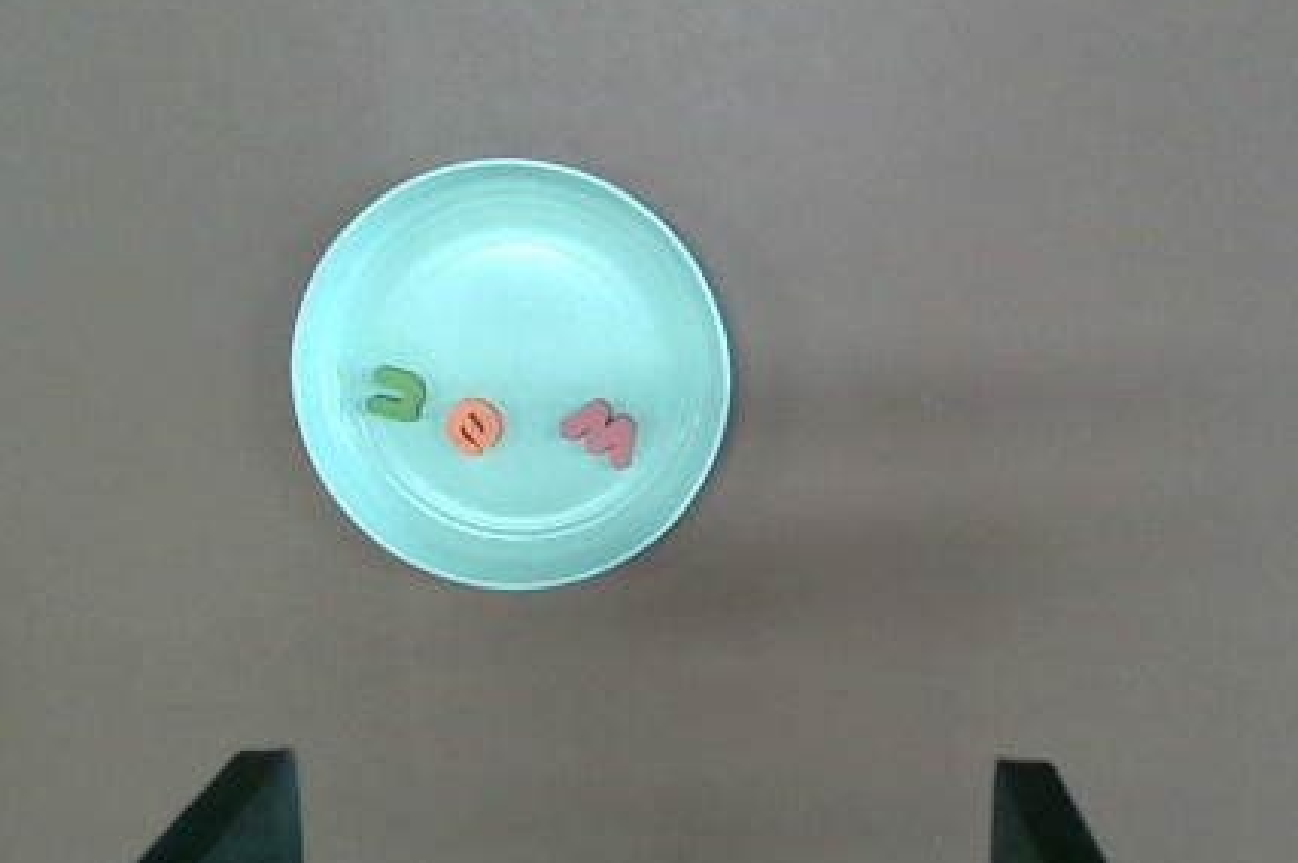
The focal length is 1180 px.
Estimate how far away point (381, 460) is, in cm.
55.4
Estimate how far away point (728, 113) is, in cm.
54.1
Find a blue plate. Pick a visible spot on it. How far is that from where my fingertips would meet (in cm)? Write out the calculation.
Where the fingertips would meet: pixel (656, 782), depth ≈ 16.4 cm
Blue plate: pixel (515, 378), depth ≈ 55.4 cm
Ahead = object depth − fingertip depth = 55.4 − 16.4 = 39.0 cm
Right of the fingertips ≈ -9.2 cm
Down from the fingertips ≈ -4.8 cm
Total distance = √(ahead² + right² + down²) = √(39.0² + (-9.2)² + (-4.8)²) = 40.4 cm
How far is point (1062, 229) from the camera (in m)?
0.549
